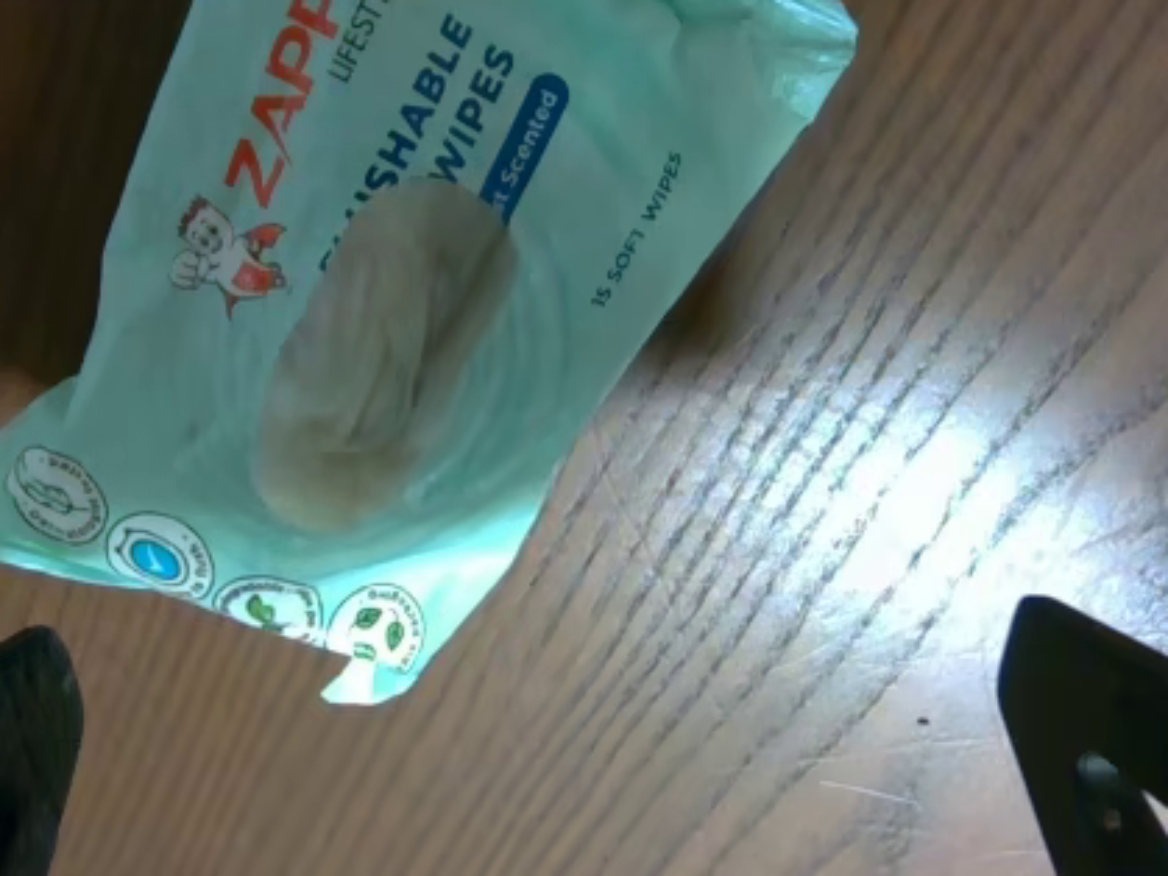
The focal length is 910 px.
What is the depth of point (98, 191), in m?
0.140
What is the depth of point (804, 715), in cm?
15.8
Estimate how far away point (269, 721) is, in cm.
16.3
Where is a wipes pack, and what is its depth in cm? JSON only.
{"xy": [494, 90], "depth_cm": 10.5}
